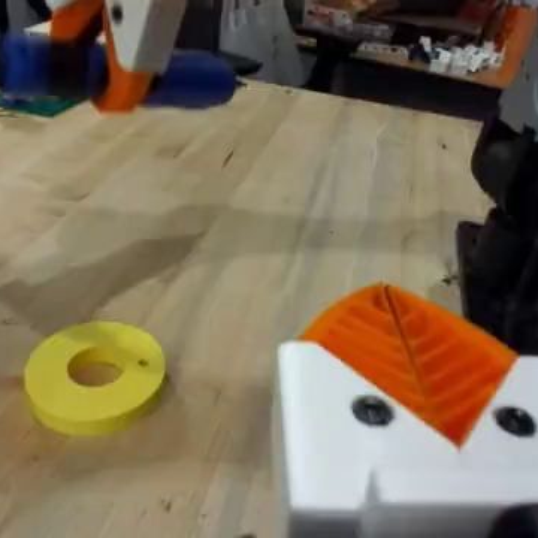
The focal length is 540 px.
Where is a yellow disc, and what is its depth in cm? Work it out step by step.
Pixel: (79, 410)
Opposite edges: (29, 394), (163, 361)
Apparent size = sqrt((163 - 29)^2 + (394 - 361)^2) = 138 px
Actual size ≈ 8.4 cm
Distance from the camera = focal length * actual size / apparent size = 540 * 8.4 / 138 = 32.9 cm
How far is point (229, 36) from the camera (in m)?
1.507
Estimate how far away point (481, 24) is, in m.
1.843
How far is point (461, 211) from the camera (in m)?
0.617
